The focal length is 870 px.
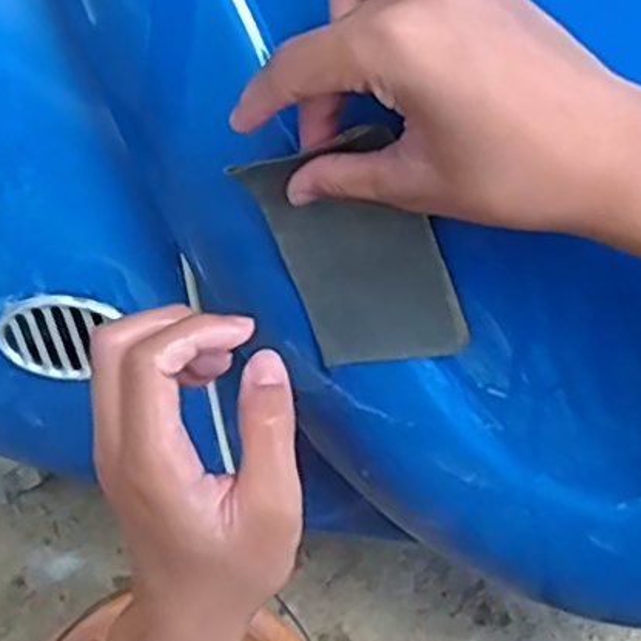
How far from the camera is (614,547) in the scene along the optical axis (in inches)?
16.40

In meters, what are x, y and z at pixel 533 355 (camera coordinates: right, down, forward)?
(0.094, 0.015, 0.379)

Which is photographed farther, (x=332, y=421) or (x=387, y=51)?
(x=332, y=421)

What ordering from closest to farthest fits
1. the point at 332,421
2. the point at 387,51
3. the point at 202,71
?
the point at 387,51 → the point at 202,71 → the point at 332,421

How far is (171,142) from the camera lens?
40.1 centimetres

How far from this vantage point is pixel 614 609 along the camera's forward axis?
1.517 feet

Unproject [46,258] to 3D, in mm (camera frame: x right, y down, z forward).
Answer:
(-156, -36, 498)

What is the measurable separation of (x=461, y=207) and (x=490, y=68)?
5.0cm

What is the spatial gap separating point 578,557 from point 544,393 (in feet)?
0.319

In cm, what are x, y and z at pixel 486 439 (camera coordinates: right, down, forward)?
(7.7, 5.5, 40.4)

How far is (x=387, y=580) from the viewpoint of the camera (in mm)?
781

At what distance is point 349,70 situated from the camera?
26.5cm

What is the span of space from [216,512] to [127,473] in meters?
0.037

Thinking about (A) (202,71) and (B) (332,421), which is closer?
(A) (202,71)

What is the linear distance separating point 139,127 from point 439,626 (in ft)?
1.707

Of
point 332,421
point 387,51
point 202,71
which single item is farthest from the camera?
point 332,421

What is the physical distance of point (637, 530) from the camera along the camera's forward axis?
40.8 centimetres

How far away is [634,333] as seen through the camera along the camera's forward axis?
1.188 ft

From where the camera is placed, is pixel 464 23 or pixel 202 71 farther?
pixel 202 71

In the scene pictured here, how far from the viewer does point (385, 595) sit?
77.2cm

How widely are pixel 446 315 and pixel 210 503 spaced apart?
0.411 feet

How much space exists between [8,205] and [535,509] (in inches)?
12.70

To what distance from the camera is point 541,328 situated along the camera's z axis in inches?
14.68
